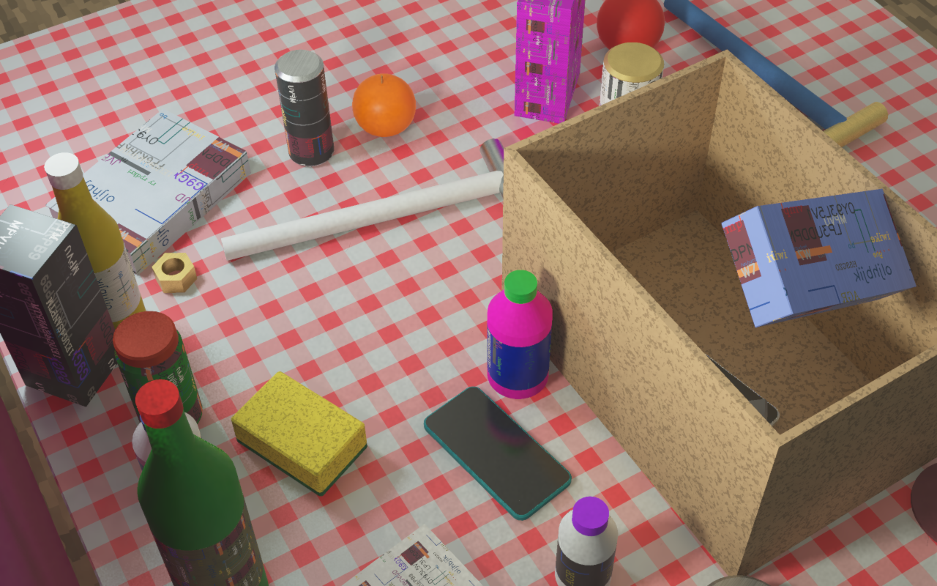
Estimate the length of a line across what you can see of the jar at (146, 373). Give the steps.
Real size ~ 5.9 cm
Edge pixels: (124, 381), (188, 361)
Size in the image = sqrt((188 - 124)**2 + (381 - 361)**2) = 67 px
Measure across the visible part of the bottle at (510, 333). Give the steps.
Real size ~ 6.0 cm
Edge pixels: (487, 333), (550, 335)
Size in the image = sqrt((550 - 487)**2 + (335 - 333)**2) = 63 px
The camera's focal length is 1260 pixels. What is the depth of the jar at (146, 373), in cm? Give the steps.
Depth = focal length * real size / size in the image = 1260 * 5.9 / 67 = 111.0 cm
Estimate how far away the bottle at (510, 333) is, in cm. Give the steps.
Depth = focal length * real size / size in the image = 1260 * 6.0 / 63 = 120.0 cm
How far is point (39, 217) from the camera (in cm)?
113.6
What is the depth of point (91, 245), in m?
1.18
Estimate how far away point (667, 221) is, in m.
1.38
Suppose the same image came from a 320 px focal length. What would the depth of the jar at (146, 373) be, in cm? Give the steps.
Depth = focal length * real size / size in the image = 320 * 5.9 / 67 = 28.2 cm
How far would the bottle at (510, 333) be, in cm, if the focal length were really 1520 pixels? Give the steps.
Depth = focal length * real size / size in the image = 1520 * 6.0 / 63 = 144.8 cm
